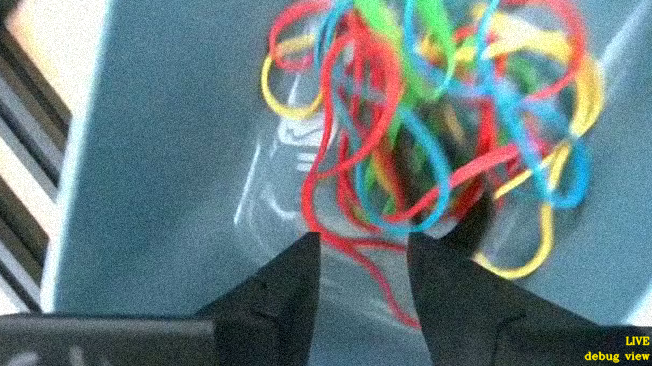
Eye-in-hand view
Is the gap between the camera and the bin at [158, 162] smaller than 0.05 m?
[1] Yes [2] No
2
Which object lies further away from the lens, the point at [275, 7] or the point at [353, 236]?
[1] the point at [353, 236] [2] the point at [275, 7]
1
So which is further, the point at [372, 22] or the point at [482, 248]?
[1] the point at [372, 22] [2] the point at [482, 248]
2
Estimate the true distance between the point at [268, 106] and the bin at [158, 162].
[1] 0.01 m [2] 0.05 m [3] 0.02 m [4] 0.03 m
2
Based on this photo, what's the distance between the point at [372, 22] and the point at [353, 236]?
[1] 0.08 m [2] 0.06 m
1
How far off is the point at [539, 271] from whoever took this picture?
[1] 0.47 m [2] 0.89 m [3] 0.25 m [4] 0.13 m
4
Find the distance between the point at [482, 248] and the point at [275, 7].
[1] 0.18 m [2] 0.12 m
2
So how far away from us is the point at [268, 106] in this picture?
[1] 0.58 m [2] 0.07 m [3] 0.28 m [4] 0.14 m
4
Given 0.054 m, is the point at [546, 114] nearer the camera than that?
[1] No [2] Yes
1
